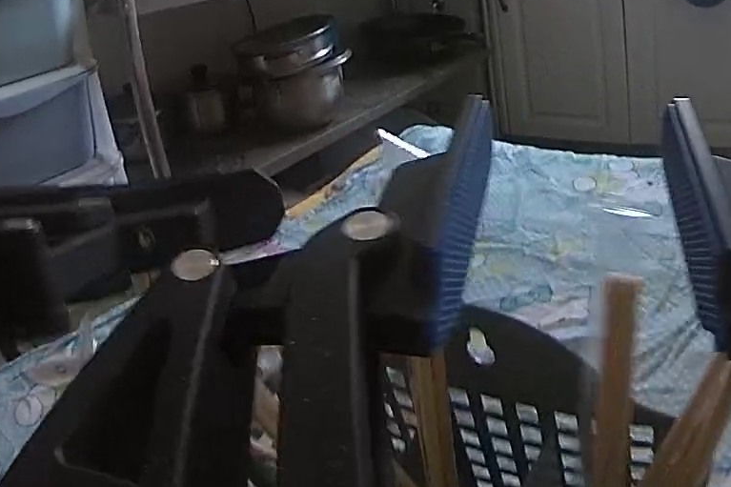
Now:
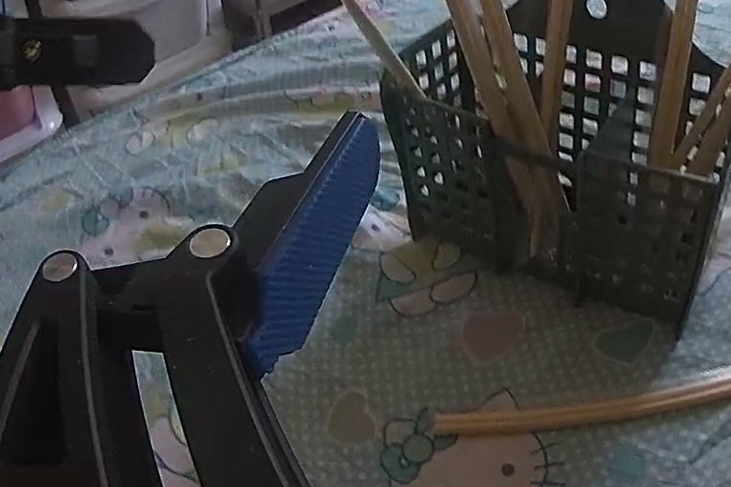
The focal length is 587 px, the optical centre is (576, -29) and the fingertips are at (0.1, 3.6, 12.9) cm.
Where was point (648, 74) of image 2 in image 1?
[568, 424]
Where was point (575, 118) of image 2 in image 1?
[488, 466]
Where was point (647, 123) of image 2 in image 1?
[580, 475]
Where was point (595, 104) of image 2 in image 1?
[508, 448]
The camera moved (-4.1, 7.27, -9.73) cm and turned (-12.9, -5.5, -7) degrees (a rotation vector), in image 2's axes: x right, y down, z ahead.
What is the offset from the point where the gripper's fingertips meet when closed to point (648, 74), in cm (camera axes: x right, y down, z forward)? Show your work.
Same point in image 1: (568, 424)
Lens distortion: too large to triangulate
Depth by eye ~ 30.6 cm
Right of the camera = (x - centre x) * depth / focal length = (648 - 576) * 30.6 / 587 = 3.8 cm
Down from the camera = (y - centre y) * depth / focal length = (74 - (-29)) * 30.6 / 587 = 5.4 cm
From the fingertips = (right, down, depth) - fingertips = (3.8, 5.4, 30.6) - (0.1, 3.6, 12.9) = (3.7, 1.8, 17.7) cm
Would closing now pinch that exact spot? no
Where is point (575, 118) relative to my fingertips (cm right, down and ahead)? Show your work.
Same point in image 1: (488, 466)
Lens distortion: too large to triangulate
Depth by eye ~ 33.0 cm
Right of the camera = (x - centre x) * depth / focal length = (575 - 576) * 33.0 / 587 = -0.1 cm
Down from the camera = (y - centre y) * depth / focal length = (118 - (-29)) * 33.0 / 587 = 8.3 cm
From the fingertips = (right, down, depth) - fingertips = (-0.1, 8.3, 33.0) - (0.1, 3.6, 12.9) = (-0.2, 4.7, 20.1) cm
Would closing now pinch that exact spot? no
